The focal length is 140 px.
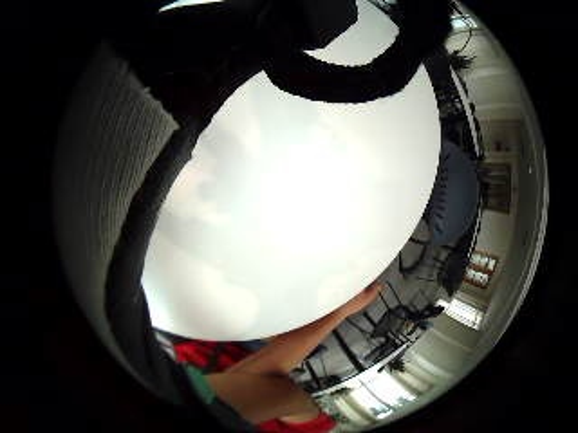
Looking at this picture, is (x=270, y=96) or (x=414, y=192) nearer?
(x=270, y=96)

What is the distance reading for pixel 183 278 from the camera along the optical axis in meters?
0.092

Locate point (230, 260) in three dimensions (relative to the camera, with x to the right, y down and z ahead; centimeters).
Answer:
(-5.2, 4.3, 10.1)

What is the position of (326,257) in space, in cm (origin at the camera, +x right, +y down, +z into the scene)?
(3.1, 4.6, 12.3)

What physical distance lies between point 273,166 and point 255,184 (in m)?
0.019

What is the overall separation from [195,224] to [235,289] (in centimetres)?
6.7

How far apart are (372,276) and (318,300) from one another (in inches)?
3.29

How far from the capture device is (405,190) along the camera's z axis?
144 millimetres

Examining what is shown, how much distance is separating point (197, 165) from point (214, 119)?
38 millimetres

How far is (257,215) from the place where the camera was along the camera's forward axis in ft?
0.331

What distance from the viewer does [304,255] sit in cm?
11.7

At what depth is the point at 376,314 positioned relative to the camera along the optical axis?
1576mm

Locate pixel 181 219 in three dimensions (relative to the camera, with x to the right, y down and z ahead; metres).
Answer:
(-0.088, 0.009, 0.087)

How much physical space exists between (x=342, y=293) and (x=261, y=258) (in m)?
0.111

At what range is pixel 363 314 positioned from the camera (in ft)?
5.053

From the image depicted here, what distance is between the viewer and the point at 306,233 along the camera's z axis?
0.113 meters

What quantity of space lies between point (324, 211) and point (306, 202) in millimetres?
18

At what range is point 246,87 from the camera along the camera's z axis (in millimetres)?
85

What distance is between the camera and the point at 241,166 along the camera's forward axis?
0.093 metres

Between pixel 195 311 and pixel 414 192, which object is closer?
pixel 195 311

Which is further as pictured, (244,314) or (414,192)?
(414,192)
